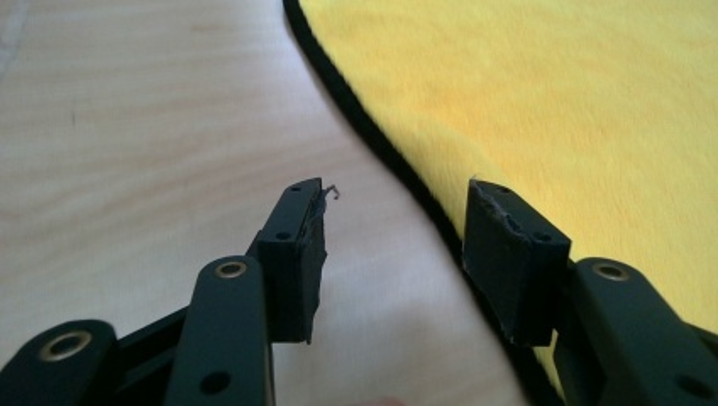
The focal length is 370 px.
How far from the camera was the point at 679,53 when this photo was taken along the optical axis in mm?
235

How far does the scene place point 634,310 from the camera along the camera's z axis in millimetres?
60

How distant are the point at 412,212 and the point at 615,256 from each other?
0.084 metres

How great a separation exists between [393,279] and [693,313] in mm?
114

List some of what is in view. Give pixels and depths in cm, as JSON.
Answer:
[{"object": "black hem", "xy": [397, 173], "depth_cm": 16.1}]

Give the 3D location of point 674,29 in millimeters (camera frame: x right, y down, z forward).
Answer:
(217, -119, 251)

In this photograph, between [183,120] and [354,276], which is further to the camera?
[183,120]

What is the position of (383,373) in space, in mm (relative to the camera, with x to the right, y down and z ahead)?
(8, 54, 117)

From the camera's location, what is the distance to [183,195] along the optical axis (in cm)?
14.5

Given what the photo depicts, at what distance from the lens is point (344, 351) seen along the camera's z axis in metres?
0.119

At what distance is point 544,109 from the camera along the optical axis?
193 millimetres

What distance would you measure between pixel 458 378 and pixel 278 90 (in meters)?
0.149

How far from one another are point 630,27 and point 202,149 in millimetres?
285

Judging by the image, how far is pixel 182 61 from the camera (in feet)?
0.617

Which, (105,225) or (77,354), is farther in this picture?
(105,225)

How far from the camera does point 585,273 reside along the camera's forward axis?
7.0 centimetres

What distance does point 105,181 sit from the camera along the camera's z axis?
0.477 feet

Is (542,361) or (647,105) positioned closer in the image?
(542,361)
